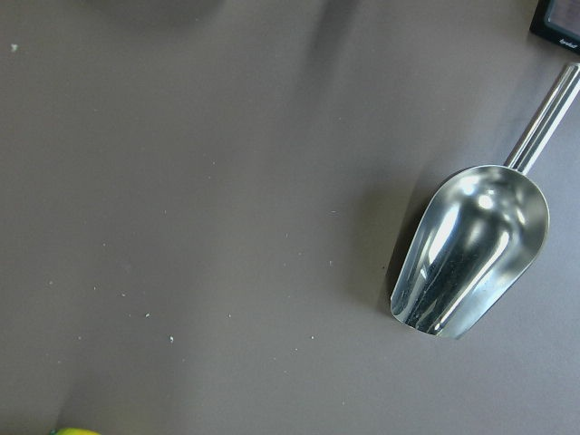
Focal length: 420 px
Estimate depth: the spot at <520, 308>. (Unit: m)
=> Approximately 0.371 meters.
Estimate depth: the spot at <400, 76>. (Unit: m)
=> Approximately 0.358 meters.
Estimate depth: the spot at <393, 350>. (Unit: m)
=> Approximately 0.358 meters.
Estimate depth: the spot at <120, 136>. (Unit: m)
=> Approximately 0.331 meters.
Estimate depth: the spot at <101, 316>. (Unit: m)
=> Approximately 0.330 meters.
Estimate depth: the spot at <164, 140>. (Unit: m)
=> Approximately 0.335 meters.
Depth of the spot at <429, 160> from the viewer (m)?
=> Approximately 0.361 meters.
